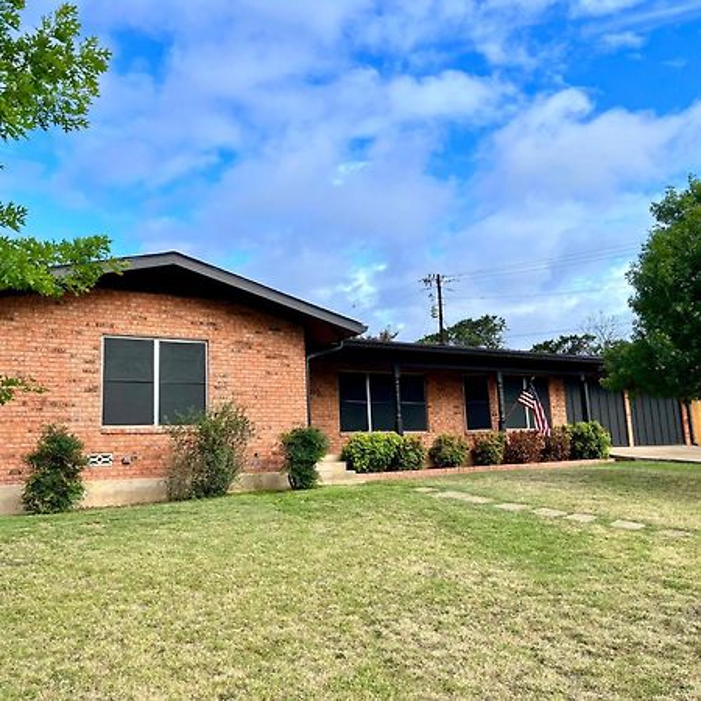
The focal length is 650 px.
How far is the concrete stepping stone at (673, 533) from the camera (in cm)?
688.3
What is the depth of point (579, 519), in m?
7.676
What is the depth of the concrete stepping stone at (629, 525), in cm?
725.8
